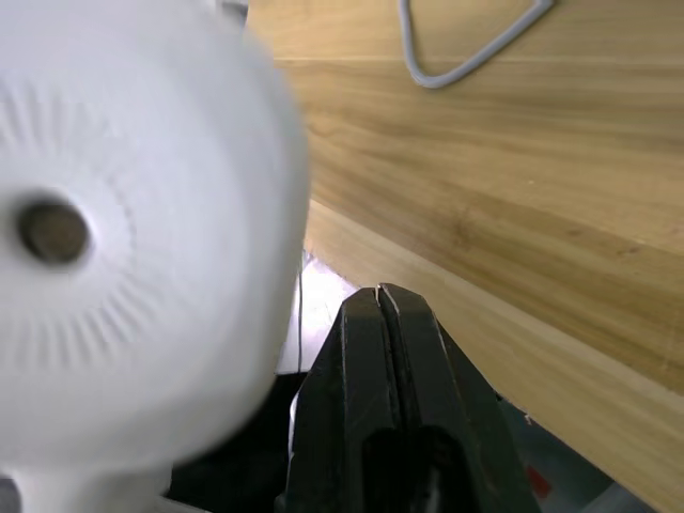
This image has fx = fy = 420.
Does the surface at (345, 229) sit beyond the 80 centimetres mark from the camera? No.
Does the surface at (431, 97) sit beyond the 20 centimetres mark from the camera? Yes.
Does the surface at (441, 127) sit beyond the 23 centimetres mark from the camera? Yes.
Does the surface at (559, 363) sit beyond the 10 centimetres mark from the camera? Yes.
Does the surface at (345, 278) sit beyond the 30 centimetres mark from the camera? Yes.
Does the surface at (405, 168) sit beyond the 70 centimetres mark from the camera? No.
